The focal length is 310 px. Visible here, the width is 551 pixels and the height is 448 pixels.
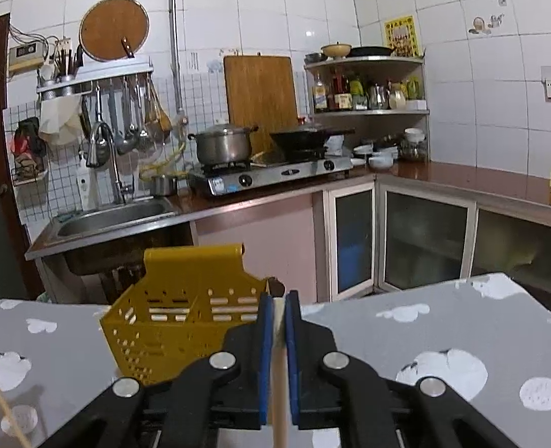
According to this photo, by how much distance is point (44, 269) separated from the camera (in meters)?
0.832

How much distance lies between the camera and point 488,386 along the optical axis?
0.249m

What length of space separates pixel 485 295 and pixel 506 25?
154.1 centimetres

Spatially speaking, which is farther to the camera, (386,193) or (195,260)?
(386,193)

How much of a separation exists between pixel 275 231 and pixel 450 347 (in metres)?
1.023

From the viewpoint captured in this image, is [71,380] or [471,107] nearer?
[71,380]

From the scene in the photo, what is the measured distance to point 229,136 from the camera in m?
1.252

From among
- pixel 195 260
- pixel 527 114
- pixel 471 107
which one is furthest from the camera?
pixel 471 107

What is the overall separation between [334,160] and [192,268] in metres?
1.217

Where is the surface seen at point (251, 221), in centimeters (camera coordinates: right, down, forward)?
(-9.6, -1.0, 124.4)

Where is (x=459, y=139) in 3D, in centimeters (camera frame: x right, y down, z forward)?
(105.8, -48.1, 153.5)

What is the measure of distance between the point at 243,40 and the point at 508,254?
1.698 m

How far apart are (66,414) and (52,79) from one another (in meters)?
1.443

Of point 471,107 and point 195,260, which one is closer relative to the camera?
point 195,260

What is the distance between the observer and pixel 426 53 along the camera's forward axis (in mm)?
1530

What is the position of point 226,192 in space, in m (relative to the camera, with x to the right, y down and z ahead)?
(-0.186, -0.117, 1.176)

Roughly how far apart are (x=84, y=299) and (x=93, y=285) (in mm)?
167

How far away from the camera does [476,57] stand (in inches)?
49.75

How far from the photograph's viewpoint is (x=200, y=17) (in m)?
1.404

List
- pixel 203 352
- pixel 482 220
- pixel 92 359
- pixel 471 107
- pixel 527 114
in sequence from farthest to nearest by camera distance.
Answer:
pixel 471 107
pixel 527 114
pixel 482 220
pixel 92 359
pixel 203 352

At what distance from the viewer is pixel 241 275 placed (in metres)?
0.302

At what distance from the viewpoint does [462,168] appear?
146.9cm

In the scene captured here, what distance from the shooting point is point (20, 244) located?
1.217 m
